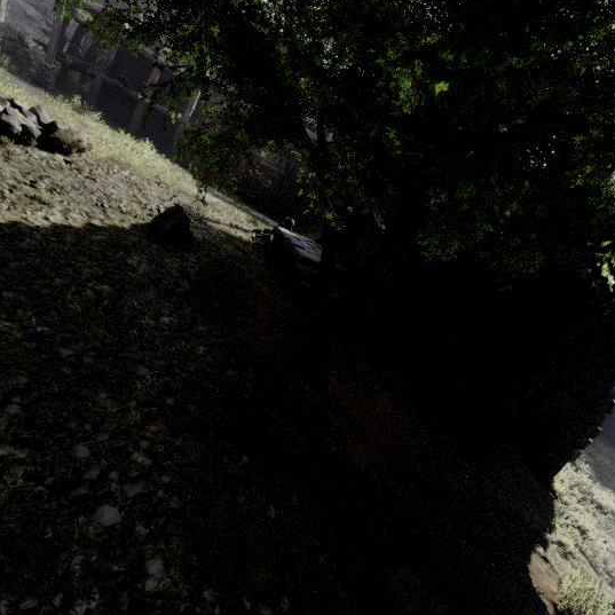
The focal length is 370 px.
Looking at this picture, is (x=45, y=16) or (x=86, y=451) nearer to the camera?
(x=86, y=451)

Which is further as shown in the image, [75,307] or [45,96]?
[45,96]

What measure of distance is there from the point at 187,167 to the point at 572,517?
73.1ft

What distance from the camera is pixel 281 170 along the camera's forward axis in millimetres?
25598

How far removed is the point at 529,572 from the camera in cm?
649

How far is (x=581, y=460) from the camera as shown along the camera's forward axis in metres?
14.8

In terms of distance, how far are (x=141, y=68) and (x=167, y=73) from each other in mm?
1491

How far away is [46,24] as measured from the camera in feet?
97.6

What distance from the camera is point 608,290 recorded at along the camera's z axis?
775cm

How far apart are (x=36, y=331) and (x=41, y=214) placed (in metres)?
3.94

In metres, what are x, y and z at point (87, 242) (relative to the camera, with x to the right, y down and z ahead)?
(-4.81, -1.43, 7.75)

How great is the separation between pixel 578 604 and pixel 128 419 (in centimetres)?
762

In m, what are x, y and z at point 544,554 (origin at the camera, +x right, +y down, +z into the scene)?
(4.63, 4.86, 7.44)

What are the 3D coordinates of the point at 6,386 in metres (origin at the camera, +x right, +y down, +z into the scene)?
(-3.55, 0.92, 4.15)

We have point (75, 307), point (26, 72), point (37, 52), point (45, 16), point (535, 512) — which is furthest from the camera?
point (45, 16)

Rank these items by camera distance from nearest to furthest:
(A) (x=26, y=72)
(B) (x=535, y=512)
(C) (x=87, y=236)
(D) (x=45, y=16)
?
(C) (x=87, y=236), (B) (x=535, y=512), (A) (x=26, y=72), (D) (x=45, y=16)

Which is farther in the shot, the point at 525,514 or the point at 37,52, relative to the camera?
the point at 37,52

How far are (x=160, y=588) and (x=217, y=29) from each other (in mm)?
5167

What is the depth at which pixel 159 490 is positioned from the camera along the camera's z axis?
4127mm

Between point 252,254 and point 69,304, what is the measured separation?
25.0 feet

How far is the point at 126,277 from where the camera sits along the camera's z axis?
7.43 meters

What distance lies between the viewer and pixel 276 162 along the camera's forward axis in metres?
25.3

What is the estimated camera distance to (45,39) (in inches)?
1082
